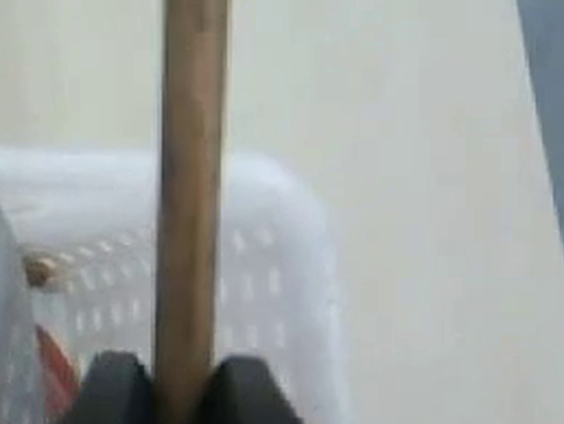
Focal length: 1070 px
Find the depth of the spot at pixel (106,173).
[a] 27.5 centimeters [b] 43.9 centimeters [c] 17.3 centimeters [d] 10.8 centimeters
Answer:
c
Find the distance between the spot at pixel (403,134) and the camera.
[a] 34.6 centimeters [b] 54.2 centimeters
Answer:
a
Please estimate how far the spot at pixel (106,173) lies from the spot at pixel (418,108).
[a] 169.2 centimeters [b] 82.4 centimeters [c] 19.5 centimeters [d] 40.1 centimeters
Answer:
c
Is the spot at pixel (475,84) less than 60 centimeters away from where the picture was taken?
[a] No [b] Yes
Answer:
b
For the log: distance between the spot at pixel (449,156) and the spot at pixel (475,84)?
[a] 6.0 centimeters [b] 3.0 centimeters [c] 12.1 centimeters [d] 1.5 centimeters
Answer:
b
How far back from the lens is the spot at pixel (20,162)?
[a] 11.3 centimeters [b] 16.1 centimeters
Answer:
b
Tell me the distance between the camera and the spot at pixel (418,108).
[a] 35.2 centimeters [b] 59.5 centimeters
Answer:
a
Straight-line distance, the spot at pixel (359,309) to the spot at pixel (403,134)?
[a] 5.9 centimeters [b] 3.8 centimeters
Answer:
a
